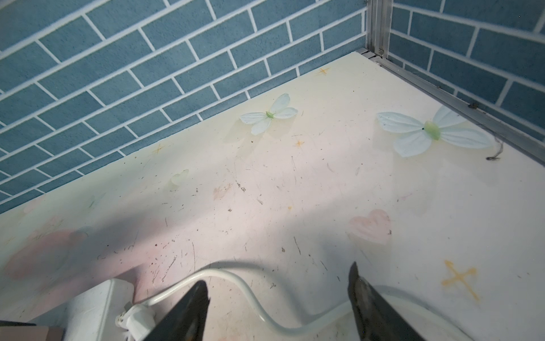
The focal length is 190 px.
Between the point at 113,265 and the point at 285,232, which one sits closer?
the point at 285,232

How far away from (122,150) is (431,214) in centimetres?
61.7

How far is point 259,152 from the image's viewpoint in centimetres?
31.0

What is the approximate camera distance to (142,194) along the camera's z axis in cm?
34.4

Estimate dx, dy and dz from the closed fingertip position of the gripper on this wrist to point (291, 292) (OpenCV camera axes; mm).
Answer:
(14, 47, 79)

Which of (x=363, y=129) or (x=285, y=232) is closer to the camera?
(x=285, y=232)

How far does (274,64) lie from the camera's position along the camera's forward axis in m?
0.417

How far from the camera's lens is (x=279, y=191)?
0.815ft

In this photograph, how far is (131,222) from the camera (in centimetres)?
30.7

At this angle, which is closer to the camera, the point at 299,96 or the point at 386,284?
the point at 386,284

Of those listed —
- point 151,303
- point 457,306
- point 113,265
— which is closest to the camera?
point 457,306

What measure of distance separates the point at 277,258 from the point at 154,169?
1.050 feet

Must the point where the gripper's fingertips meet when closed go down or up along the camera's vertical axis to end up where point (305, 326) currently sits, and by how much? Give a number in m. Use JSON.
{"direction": "down", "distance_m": 0.063}

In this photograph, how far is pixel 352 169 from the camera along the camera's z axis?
23.5cm

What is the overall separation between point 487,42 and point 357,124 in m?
0.186

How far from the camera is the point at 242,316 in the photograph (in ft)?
0.573

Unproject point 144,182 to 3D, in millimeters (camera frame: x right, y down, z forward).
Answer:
(-252, 10, 367)

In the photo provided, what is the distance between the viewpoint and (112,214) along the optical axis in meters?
0.338

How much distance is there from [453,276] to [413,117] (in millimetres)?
185

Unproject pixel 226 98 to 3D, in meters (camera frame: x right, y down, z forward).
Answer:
(-0.114, -0.170, 0.445)

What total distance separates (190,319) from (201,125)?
403 mm

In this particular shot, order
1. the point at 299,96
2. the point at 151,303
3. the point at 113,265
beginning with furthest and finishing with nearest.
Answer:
the point at 299,96 → the point at 113,265 → the point at 151,303

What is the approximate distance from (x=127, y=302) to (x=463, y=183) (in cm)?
35.8

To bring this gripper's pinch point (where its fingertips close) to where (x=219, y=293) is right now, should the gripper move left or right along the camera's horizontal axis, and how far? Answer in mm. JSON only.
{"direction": "left", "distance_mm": 57}

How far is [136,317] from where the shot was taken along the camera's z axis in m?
0.177

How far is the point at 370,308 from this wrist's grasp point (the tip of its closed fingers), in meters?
0.042

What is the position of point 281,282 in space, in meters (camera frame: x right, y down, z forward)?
(0.006, 0.094, 0.182)
